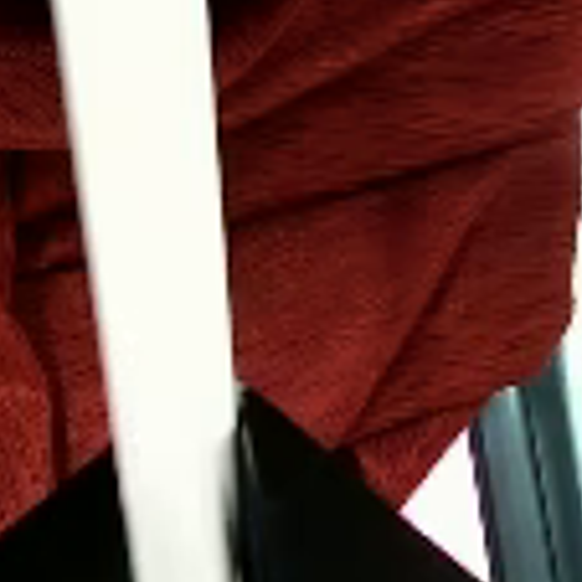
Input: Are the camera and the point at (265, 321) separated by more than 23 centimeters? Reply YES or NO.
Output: YES.
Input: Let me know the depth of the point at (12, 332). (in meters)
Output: Its depth is about 0.306 meters.
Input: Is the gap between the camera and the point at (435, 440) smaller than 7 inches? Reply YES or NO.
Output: NO.
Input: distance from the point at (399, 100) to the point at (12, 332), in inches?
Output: About 4.4 inches.
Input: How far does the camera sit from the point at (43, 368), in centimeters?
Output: Close to 31.4 centimeters.
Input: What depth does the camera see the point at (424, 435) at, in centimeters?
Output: About 33.0 centimeters.
